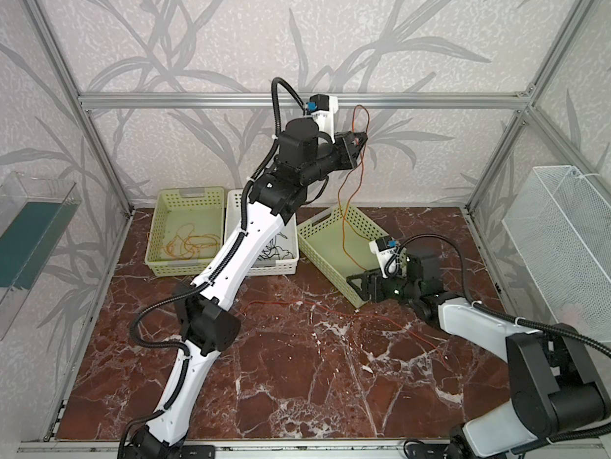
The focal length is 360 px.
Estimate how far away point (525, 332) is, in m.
0.49
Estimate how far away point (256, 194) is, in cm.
62.4
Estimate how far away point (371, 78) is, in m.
0.95
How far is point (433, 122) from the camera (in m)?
1.05
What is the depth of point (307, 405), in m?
0.83
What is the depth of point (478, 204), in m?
1.24
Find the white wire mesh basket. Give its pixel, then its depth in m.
(605, 284), 0.625 m
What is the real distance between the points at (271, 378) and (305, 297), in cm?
24.0
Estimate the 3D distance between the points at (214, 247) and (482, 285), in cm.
79.6
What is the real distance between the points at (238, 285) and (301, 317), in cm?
41.6
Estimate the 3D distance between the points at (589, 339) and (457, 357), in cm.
48.6
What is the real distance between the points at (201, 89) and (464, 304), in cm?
80.8
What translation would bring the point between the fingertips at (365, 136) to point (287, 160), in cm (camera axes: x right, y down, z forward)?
-16.5, 7.9, -13.6
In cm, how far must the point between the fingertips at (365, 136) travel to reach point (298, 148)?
22.8
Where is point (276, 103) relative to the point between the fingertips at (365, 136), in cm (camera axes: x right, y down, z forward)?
-18.2, -0.8, -16.3
